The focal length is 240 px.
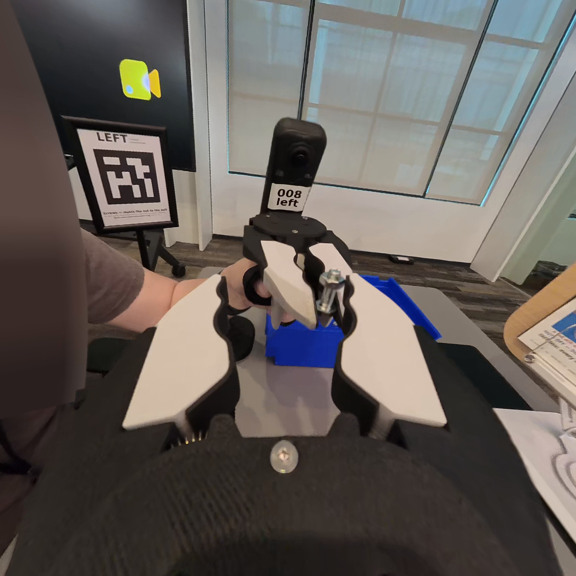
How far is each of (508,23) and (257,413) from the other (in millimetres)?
3644

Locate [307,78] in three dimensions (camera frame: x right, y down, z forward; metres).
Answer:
(0.190, -1.996, 2.298)

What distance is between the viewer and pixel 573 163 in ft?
7.563

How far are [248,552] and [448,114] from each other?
341.6 centimetres

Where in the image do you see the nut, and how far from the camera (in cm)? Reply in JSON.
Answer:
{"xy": [332, 278], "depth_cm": 14.5}

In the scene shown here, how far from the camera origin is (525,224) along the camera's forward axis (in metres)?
2.546

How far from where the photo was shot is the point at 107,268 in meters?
0.343

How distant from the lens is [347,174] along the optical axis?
2.719 m

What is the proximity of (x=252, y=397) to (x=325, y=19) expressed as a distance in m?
3.067

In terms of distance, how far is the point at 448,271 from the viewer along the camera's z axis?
2975 mm

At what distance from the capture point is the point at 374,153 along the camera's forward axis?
8.577ft

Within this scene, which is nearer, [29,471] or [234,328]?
[29,471]

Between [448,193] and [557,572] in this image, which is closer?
[557,572]

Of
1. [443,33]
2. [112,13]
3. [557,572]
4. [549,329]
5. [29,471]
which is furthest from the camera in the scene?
[443,33]

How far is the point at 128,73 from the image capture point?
3.545 feet

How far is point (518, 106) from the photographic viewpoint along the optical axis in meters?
2.407

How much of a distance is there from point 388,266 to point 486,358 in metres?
2.516

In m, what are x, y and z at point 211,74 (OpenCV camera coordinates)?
(-0.706, -1.958, 2.216)
